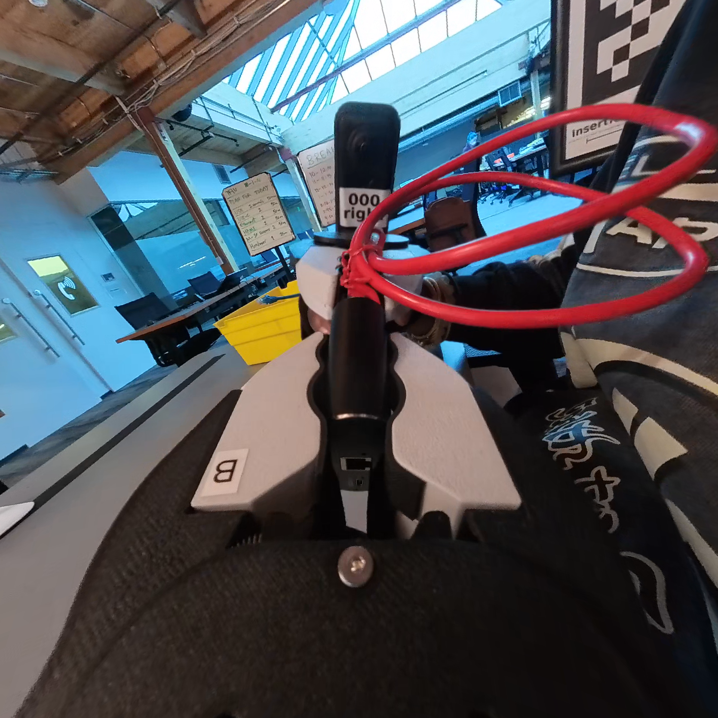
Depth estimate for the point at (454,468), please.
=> 6.9 centimetres
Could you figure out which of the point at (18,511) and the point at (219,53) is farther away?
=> The point at (219,53)
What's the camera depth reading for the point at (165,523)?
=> 5.9 centimetres
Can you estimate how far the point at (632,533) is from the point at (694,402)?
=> 7.4 centimetres
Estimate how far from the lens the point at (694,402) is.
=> 10.2 centimetres
